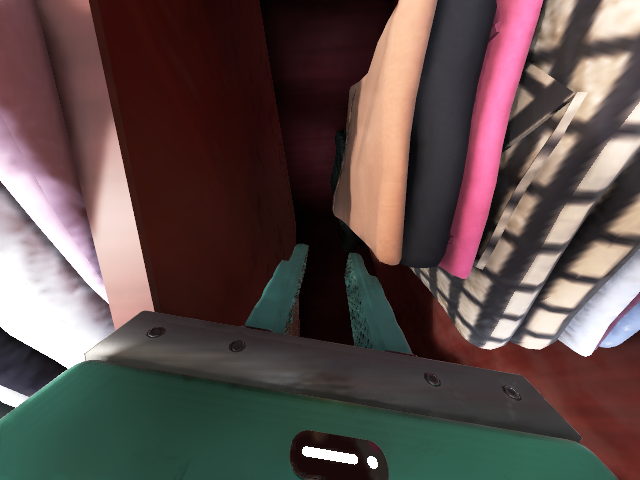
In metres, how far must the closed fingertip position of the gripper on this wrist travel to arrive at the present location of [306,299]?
0.708

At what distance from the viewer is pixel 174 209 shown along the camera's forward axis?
120mm

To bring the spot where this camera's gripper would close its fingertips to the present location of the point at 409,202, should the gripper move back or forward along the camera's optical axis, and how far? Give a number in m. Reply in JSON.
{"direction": "back", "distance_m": 0.070}

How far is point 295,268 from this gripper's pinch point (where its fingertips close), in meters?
0.062

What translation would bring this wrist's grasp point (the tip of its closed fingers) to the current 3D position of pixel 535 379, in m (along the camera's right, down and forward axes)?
(0.253, 0.149, 0.066)

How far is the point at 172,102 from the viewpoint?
0.128 meters

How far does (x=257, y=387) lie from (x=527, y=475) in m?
0.060

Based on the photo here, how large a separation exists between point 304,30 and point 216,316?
0.730 meters

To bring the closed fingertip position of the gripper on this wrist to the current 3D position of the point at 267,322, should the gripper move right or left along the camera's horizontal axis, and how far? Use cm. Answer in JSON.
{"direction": "left", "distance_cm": 2.8}

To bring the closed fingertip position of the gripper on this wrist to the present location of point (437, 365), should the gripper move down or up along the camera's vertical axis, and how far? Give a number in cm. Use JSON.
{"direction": "down", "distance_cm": 2.1}

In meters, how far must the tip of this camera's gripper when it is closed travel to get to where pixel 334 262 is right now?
0.776

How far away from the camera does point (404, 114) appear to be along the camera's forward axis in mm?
113

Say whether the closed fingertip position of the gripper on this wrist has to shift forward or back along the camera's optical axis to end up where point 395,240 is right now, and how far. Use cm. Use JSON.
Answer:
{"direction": "back", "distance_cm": 7.5}

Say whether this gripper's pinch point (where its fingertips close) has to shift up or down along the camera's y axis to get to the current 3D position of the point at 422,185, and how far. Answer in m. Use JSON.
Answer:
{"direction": "up", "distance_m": 0.050}

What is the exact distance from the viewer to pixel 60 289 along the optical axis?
3.75 inches

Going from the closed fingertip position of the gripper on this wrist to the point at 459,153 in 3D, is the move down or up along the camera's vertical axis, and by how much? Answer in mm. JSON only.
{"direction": "up", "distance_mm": 65}

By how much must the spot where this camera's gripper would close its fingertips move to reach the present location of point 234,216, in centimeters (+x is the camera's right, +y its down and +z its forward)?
(-8.8, -4.1, 0.8)

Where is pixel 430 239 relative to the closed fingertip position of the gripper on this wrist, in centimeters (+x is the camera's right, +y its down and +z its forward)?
(5.9, -1.9, -7.4)

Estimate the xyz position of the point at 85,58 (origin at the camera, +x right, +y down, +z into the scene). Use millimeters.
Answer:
(-86, -66, 83)

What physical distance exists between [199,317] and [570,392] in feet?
1.196
